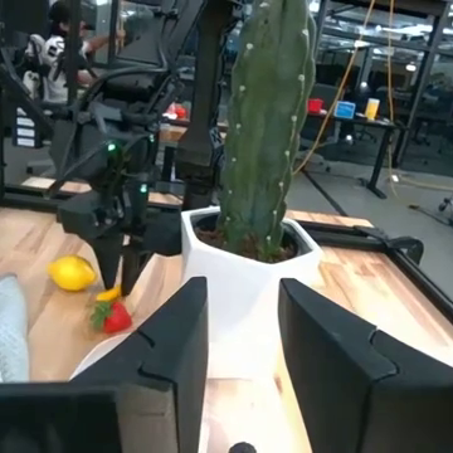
1. Would shoving the strawberry at pixel <111, 318> leftward bring it closer to the middle of the picture? Return JSON.
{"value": "no"}
2. Which side of the frame, right or left, is free of the lemon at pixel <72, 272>? Return JSON.
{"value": "right"}
3. If you slide a sheet of paper up over the printed photo from its bottom edge, which of the green cactus or the strawberry at pixel <111, 318> gets hidden first? Return JSON.
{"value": "the strawberry"}
4. Towing the green cactus and the lemon away from the lens together, is the lemon the trailing one? Return JSON.
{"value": "no"}
5. Which side edge, left or right, could the strawberry at pixel <111, 318> reach only after the longer sideways trip? Return JSON.
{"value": "right"}
6. Would rotating the camera to the left push the lemon further from the centre of view? Return JSON.
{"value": "no"}
